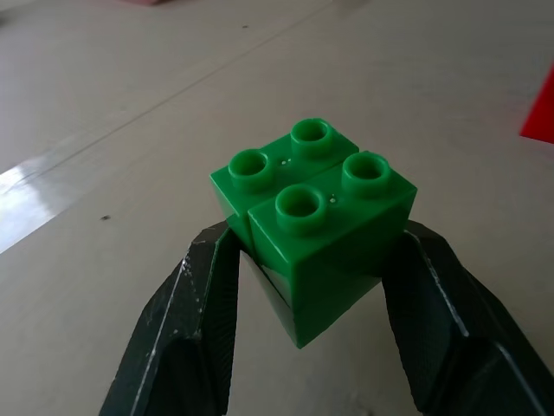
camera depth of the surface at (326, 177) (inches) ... 3
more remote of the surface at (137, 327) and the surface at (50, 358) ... surface at (50, 358)
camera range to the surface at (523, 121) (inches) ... 7
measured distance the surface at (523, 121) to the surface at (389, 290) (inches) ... 6
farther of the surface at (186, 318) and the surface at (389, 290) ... surface at (389, 290)
